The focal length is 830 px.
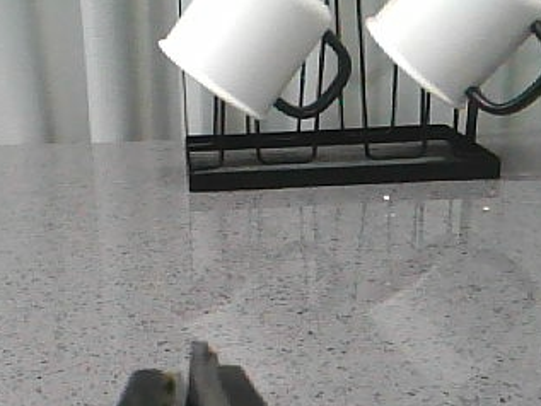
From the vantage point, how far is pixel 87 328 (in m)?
0.39

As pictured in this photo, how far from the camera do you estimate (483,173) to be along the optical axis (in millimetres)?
633

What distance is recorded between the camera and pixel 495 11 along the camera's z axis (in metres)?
0.57

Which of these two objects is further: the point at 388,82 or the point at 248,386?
the point at 388,82

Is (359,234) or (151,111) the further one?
(151,111)

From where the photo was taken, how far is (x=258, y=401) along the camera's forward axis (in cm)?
10.7

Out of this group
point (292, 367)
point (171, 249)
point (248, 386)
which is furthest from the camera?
point (171, 249)

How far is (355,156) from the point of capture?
70.7 cm

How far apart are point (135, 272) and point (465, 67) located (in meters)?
0.27

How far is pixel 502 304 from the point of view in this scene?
0.42 metres

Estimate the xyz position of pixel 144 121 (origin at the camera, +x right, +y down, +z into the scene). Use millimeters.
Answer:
(-120, -77, 789)

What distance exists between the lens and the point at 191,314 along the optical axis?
403 mm

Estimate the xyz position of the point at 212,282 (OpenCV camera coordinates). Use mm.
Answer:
(-31, 42, 444)

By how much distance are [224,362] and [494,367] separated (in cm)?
11.1

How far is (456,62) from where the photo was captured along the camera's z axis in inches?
22.91

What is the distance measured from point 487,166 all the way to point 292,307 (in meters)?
0.27

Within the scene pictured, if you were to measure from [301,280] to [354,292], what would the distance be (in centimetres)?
3.1

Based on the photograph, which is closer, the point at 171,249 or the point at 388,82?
the point at 171,249

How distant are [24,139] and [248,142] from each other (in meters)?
0.22

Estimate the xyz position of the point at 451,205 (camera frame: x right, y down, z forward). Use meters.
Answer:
(0.119, 0.002, 0.571)

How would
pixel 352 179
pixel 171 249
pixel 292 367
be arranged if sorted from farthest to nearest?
pixel 352 179, pixel 171 249, pixel 292 367

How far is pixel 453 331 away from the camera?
1.270 ft

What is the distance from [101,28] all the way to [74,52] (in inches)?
1.79
